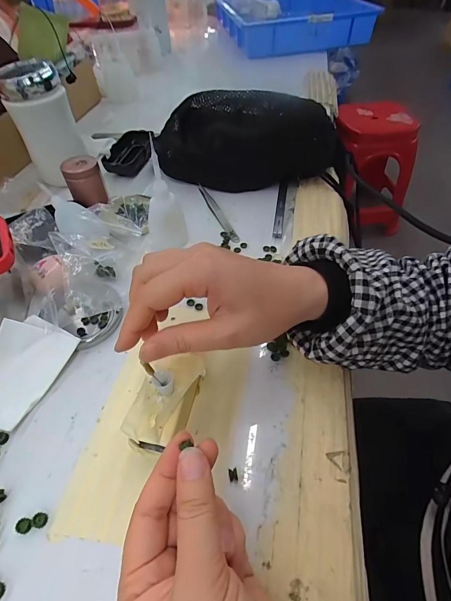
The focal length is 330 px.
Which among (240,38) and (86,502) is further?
(240,38)

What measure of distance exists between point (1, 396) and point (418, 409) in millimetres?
488

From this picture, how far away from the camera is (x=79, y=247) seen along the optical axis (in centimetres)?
32.3

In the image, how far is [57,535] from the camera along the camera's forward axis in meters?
0.217

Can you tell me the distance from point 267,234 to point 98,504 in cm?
31.2

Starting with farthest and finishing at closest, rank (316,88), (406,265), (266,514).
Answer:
(316,88)
(406,265)
(266,514)

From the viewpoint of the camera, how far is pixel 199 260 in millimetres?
203

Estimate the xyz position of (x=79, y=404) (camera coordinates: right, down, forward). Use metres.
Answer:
(-0.121, 0.086, 0.273)

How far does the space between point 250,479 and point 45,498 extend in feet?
0.471

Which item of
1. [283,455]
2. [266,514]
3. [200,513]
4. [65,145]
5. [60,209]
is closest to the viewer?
[200,513]

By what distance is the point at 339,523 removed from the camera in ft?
0.709

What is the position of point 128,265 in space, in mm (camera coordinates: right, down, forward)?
(-110, -40, 375)

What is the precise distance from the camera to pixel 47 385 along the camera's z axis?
28.1 centimetres

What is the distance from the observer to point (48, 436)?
0.259m

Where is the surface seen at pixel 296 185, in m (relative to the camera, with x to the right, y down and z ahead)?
(0.101, -0.162, 0.468)

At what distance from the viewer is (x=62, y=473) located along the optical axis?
24.0 centimetres

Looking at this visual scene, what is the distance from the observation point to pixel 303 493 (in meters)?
0.227

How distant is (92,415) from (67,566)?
96 mm

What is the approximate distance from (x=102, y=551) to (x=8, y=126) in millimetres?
531

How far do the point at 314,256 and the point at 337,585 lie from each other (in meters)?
0.217

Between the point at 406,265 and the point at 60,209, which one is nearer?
the point at 406,265

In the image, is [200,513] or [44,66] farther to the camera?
[44,66]

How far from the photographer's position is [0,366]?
11.19 inches
